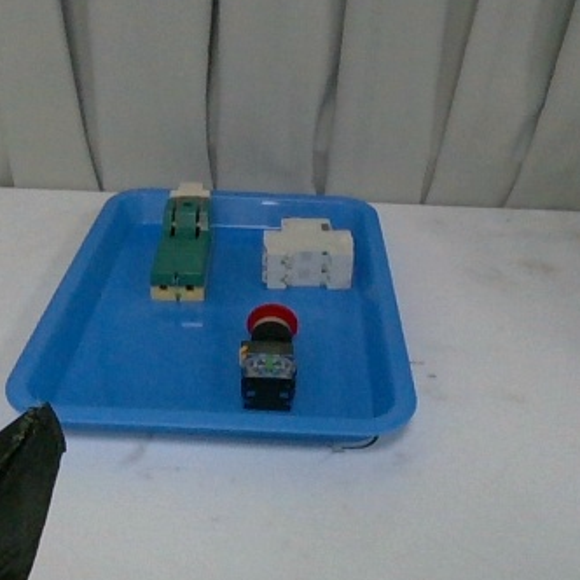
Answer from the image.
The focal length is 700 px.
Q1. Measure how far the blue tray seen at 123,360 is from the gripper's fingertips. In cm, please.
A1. ~43.4 cm.

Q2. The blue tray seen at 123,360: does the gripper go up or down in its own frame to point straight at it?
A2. Down.

